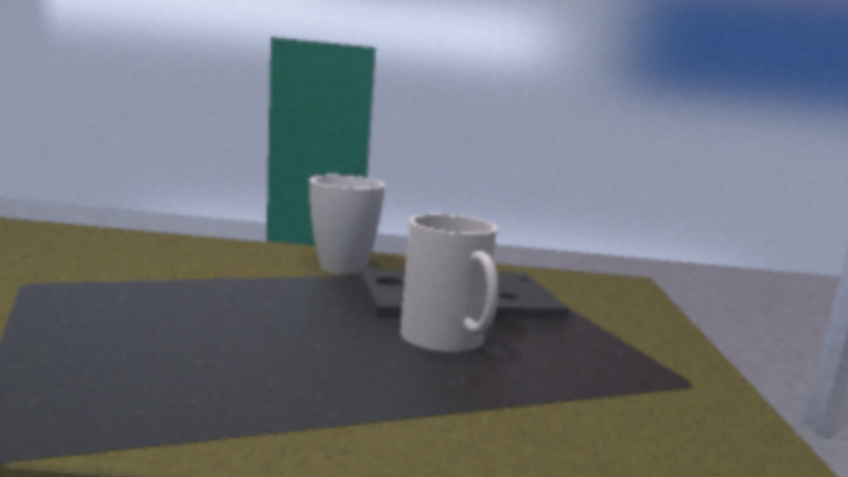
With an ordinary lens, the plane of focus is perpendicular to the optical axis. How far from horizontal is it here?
~77 degrees
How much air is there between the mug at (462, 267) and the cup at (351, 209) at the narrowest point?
~155 mm
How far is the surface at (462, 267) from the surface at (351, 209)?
~238 mm
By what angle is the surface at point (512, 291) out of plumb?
~89 degrees
